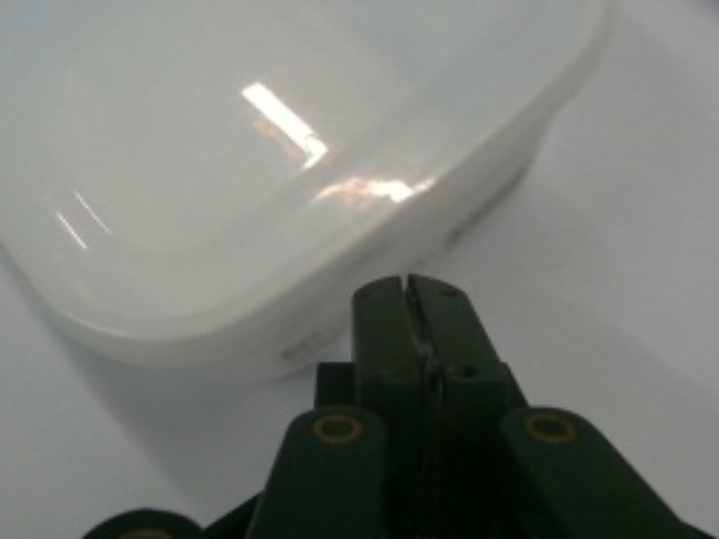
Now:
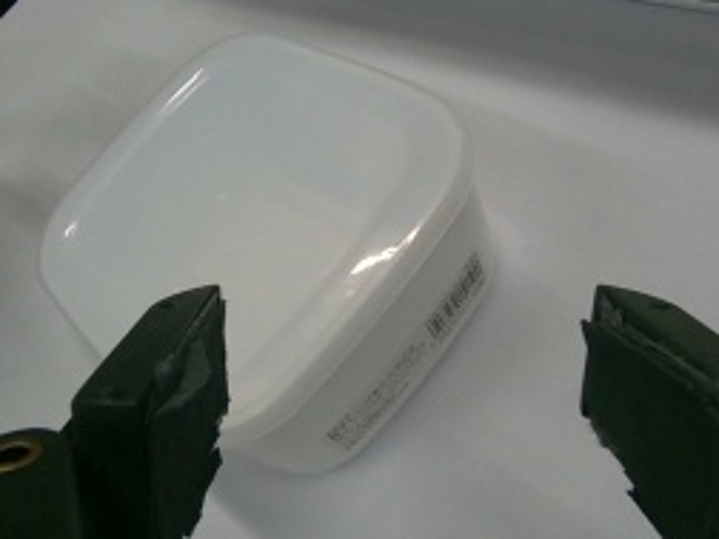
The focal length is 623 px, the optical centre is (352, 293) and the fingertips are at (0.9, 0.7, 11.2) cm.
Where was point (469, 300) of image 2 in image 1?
[496, 208]
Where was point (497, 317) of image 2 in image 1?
[511, 229]
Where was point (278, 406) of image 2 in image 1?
[243, 327]
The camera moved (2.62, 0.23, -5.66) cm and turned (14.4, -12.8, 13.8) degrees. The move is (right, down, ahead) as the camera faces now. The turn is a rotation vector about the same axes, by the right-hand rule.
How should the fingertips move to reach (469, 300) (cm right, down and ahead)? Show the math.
Same point in image 1: (496, 208)
Lens distortion: small
Without the rotation = (496, 208) rotated by (-14.4, 12.8, -13.8) degrees = (643, 312)
Disparity in x = 643 - 469 = 174 px
Pixels from centre = 643 - 352 = 291 px
Depth = (focal length * move right - pixels from centre * move ahead) / disparity = (623 * 2.62 - 291 * (-5.66)) / 174 = (1632.26 - (-1647.06)) / 174 = 3279.32 / 174 = 18.8 cm
Right of the camera = (x - centre x) * depth / focal length = (469 - 352) * 18.8 / 623 = 3.5 cm
Down from the camera = (y - centre y) * depth / focal length = (300 - 293) * 18.8 / 623 = 0.2 cm
Offset = (right, down, depth) - fingertips = (3.5, 0.2, 18.8) - (0.9, 0.7, 11.2) = (2.6, -0.5, 7.6) cm
Between the fingers? no
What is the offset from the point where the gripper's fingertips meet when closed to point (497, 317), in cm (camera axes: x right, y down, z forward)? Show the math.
Same point in image 1: (511, 229)
Lens distortion: small
Without the rotation = (511, 229) rotated by (-14.4, 12.8, -13.8) degrees = (667, 330)
Disparity in x = 667 - 497 = 170 px
Pixels from centre = 667 - 352 = 315 px
Depth = (focal length * move right - pixels from centre * move ahead) / disparity = (623 * 2.62 - 315 * (-5.66)) / 170 = (1632.26 - (-1782.9)) / 170 = 3415.16 / 170 = 20.1 cm
Right of the camera = (x - centre x) * depth / focal length = (497 - 352) * 20.1 / 623 = 4.7 cm
Down from the camera = (y - centre y) * depth / focal length = (317 - 293) * 20.1 / 623 = 0.8 cm
Offset = (right, down, depth) - fingertips = (4.7, 0.8, 20.1) - (0.9, 0.7, 11.2) = (3.8, 0.1, 8.9) cm
Between the fingers? no
